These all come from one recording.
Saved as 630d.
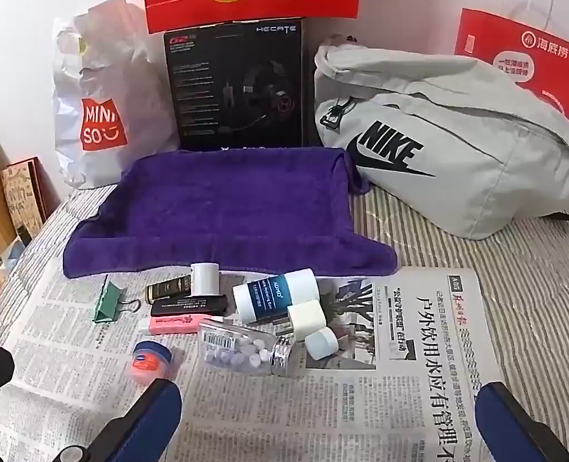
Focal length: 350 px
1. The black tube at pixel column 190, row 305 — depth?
32.2 cm
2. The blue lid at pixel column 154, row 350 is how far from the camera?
27.5 cm
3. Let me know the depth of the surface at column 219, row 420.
23.7 cm
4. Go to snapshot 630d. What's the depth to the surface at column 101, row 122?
46.0 cm
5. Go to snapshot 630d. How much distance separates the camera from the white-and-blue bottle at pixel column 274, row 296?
30.0 cm
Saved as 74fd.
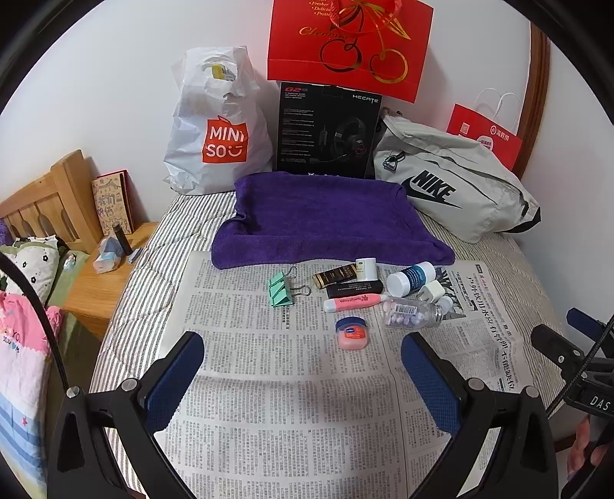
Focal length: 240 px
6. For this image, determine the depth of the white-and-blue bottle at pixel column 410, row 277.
30.2 cm
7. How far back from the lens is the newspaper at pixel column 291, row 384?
22.3 cm
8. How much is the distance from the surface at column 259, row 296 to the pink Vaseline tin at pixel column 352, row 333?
12.8 cm
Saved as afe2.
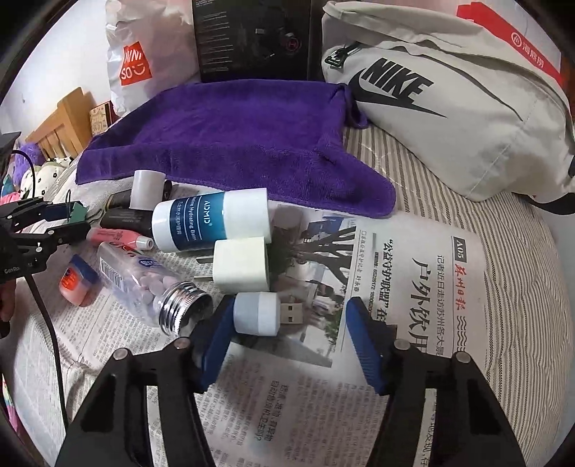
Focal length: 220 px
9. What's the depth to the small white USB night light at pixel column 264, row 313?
10.2 cm
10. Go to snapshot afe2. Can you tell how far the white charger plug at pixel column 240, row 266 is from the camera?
11.1 cm
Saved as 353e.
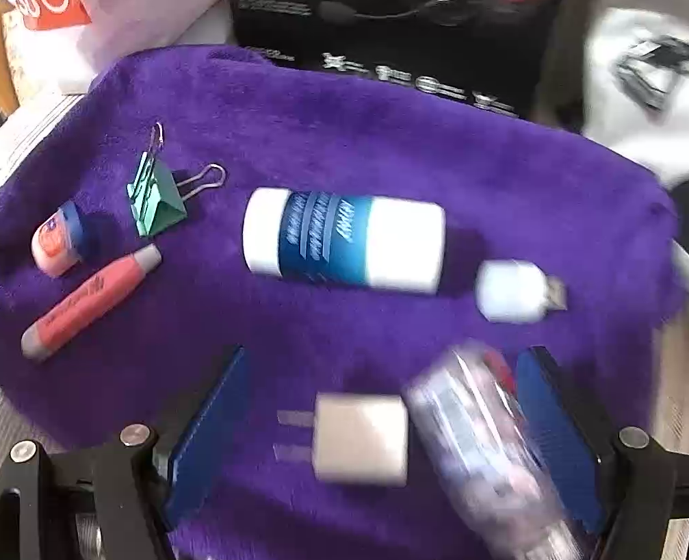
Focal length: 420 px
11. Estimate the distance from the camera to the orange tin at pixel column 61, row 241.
18.0 cm
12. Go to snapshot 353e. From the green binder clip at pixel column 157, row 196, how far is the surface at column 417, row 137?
13.0 cm
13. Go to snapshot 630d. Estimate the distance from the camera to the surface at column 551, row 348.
25.5 cm
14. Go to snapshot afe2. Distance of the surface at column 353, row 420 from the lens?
8.5 cm
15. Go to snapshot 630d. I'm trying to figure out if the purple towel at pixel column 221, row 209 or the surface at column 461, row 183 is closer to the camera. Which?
the surface at column 461, row 183
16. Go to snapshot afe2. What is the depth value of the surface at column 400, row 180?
19.3 cm
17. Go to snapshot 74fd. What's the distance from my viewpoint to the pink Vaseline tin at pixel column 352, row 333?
25.4 cm
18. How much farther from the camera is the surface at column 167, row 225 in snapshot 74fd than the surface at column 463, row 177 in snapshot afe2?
22.0 cm
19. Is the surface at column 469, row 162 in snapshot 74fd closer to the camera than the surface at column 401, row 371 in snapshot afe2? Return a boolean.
false
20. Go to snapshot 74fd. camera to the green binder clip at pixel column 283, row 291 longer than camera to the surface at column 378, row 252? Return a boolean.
false
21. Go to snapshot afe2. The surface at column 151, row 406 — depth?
8.1 cm
